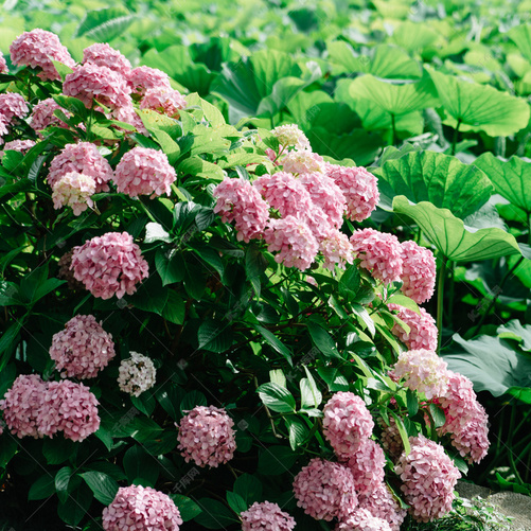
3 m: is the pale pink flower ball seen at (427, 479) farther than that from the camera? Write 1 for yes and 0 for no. 0
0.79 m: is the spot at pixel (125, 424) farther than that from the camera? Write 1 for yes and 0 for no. 1
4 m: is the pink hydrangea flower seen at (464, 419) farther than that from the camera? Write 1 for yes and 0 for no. 0
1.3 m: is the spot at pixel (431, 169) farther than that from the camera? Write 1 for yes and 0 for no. 1
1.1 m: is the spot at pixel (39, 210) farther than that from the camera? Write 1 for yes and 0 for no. 1
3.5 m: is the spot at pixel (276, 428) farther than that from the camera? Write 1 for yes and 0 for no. 0
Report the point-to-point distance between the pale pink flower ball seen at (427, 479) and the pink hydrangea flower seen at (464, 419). 0.16 m
